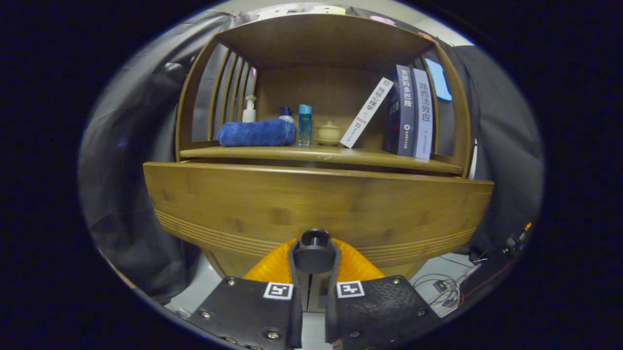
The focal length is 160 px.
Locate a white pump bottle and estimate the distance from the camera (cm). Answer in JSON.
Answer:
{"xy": [249, 110], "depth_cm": 42.1}

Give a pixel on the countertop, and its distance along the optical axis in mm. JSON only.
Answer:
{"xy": [321, 154], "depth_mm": 202}

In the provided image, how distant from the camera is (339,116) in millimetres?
501

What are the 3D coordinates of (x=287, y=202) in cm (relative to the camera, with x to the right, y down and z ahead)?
(-2.7, 2.3, 15.0)

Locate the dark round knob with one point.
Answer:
(314, 253)

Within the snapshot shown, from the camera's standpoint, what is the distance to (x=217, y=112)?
33.0 centimetres

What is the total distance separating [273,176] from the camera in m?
0.143

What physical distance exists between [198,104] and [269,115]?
13.69 inches

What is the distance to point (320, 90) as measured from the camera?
1.557 feet

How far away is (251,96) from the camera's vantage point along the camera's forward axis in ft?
1.322

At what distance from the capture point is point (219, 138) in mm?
278

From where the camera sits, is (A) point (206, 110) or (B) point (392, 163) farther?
(A) point (206, 110)

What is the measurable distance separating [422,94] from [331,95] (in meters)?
0.331

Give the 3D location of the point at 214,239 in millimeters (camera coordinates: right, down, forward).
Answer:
(-134, 89, 168)

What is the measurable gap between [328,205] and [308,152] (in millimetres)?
91

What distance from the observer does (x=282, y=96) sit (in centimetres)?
48.7

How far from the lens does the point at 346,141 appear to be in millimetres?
375

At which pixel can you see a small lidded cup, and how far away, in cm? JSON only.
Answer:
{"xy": [328, 132], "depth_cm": 42.3}

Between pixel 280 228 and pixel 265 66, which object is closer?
pixel 280 228

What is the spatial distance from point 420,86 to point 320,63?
387mm

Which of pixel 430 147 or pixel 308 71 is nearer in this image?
pixel 430 147
